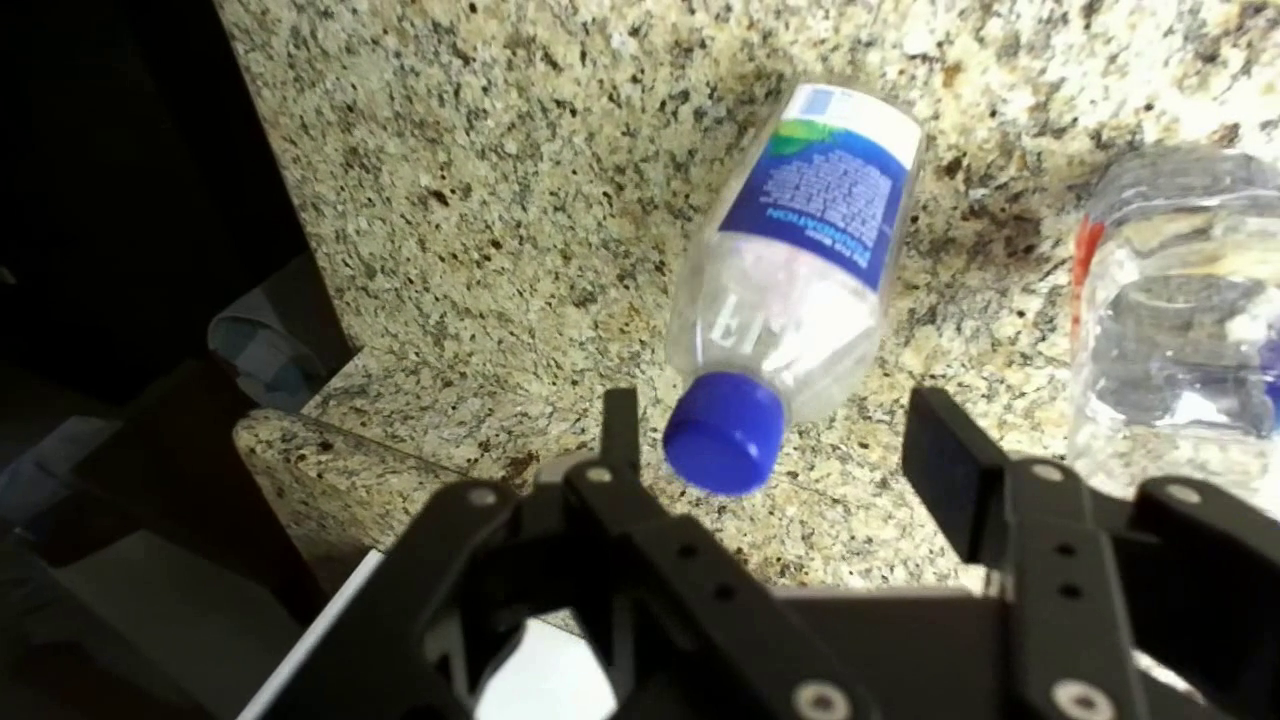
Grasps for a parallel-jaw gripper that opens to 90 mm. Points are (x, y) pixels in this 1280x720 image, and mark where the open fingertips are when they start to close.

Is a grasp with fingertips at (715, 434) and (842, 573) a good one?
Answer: No

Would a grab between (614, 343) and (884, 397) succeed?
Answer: Yes

